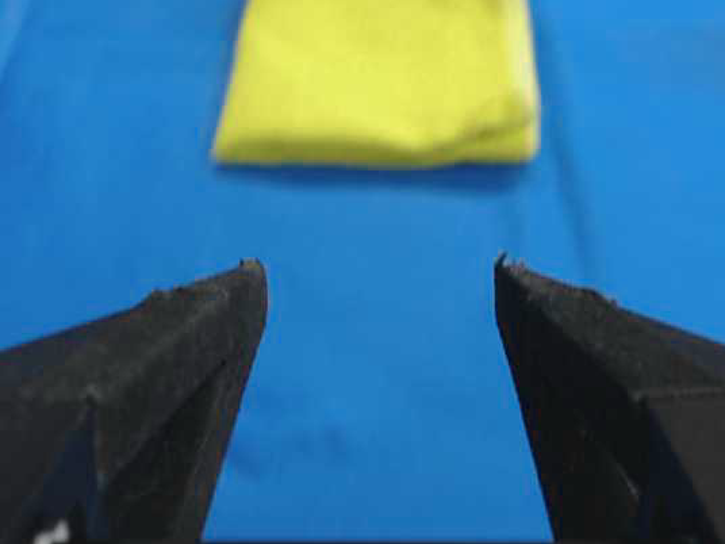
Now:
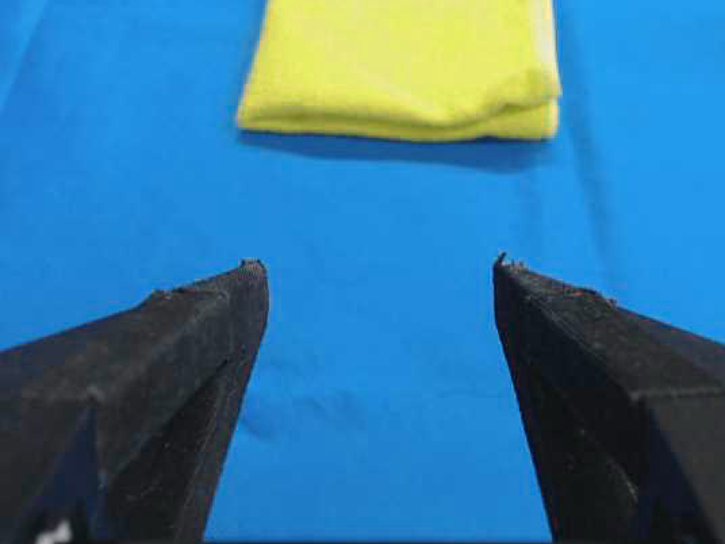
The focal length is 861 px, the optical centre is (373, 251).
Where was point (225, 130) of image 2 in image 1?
[201, 162]
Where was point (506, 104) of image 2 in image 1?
[484, 128]
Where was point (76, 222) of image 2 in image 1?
[55, 263]
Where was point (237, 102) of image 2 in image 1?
[213, 132]
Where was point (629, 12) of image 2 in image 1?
[604, 26]
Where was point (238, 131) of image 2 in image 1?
[215, 163]
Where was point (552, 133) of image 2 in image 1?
[531, 155]
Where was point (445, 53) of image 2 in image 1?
[421, 76]
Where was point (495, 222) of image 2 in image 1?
[477, 248]
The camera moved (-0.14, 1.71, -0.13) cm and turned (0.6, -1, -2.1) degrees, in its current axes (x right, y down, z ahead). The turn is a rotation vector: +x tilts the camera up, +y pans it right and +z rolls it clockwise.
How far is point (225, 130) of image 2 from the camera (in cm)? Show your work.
Same point in image 1: (201, 162)
Lens distortion: small
Corrected for the turn = (201, 162) rotated by (-0.6, 1, 2.1) degrees = (220, 165)
Parallax in y = 165 - 130 = 35 px
Pixels from centre = 165 - 251 = -86 px
Depth = (focal length * move down - pixels from centre * move ahead) / parallax = (861 * 1.71 - (-86) * (-0.13)) / 35 = (1472.31 - 11.18) / 35 = 1461.13 / 35 = 41.7 cm
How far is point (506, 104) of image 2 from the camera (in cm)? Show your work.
Same point in image 1: (484, 128)
Lens distortion: small
Corrected for the turn = (484, 128) rotated by (-0.6, 1, 2.1) degrees = (503, 141)
Parallax in y = 141 - 104 = 37 px
Pixels from centre = 141 - 251 = -110 px
Depth = (focal length * move down - pixels from centre * move ahead) / parallax = (861 * 1.71 - (-110) * (-0.13)) / 37 = (1472.31 - 14.3) / 37 = 1458.01 / 37 = 39.4 cm
